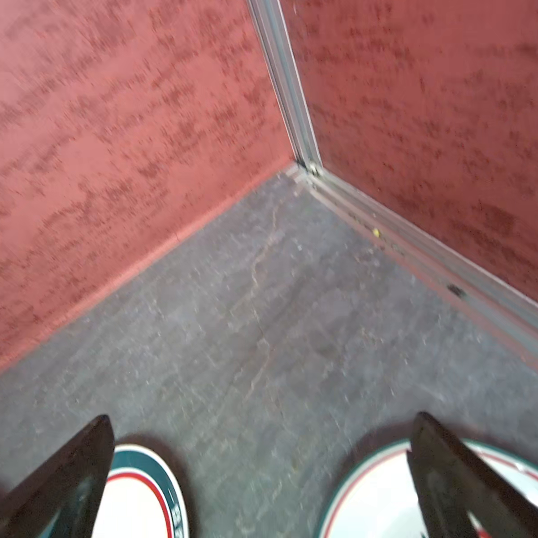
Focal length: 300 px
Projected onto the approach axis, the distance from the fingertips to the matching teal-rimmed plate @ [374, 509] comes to 60 millimeters.
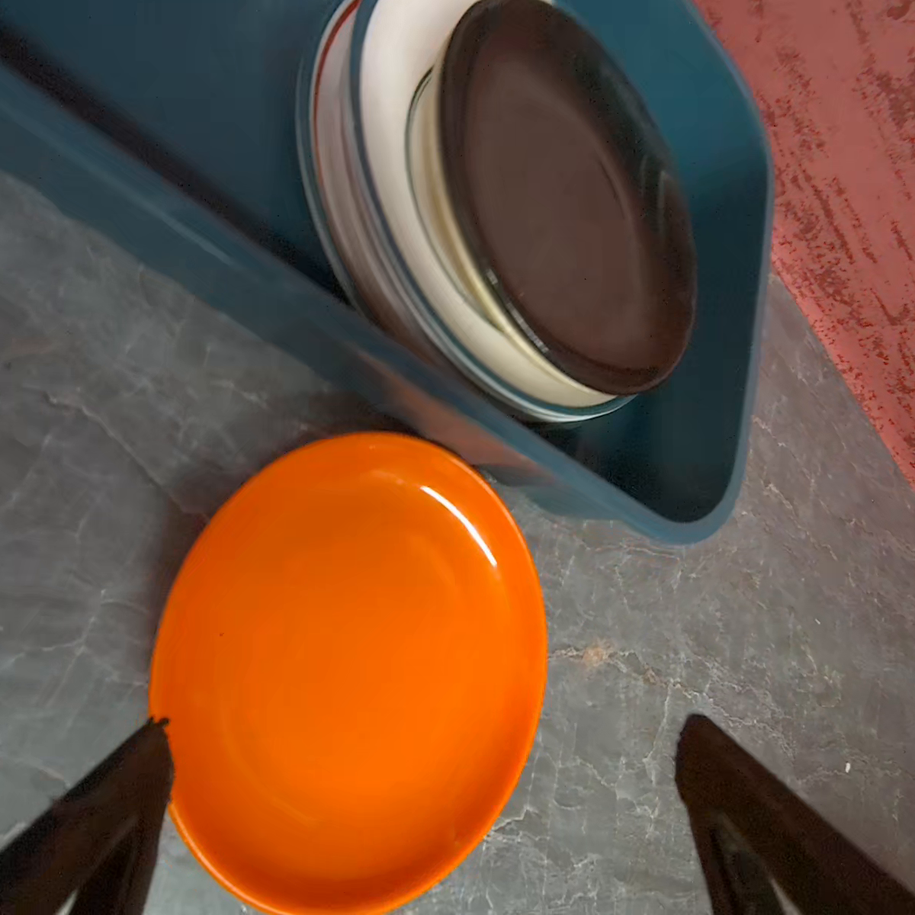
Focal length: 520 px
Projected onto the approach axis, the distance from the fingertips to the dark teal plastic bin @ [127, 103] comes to 148 millimeters.
